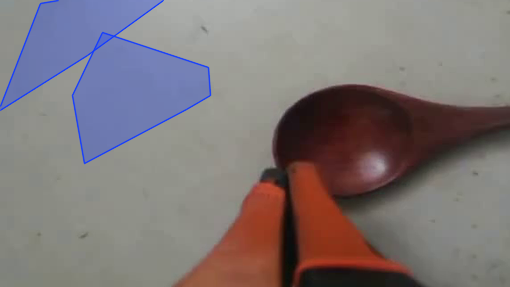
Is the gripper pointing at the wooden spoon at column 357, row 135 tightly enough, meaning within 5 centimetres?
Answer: Yes.
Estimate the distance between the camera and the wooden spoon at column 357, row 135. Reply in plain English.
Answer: The wooden spoon at column 357, row 135 lies at roughly 16.0 centimetres from the camera.
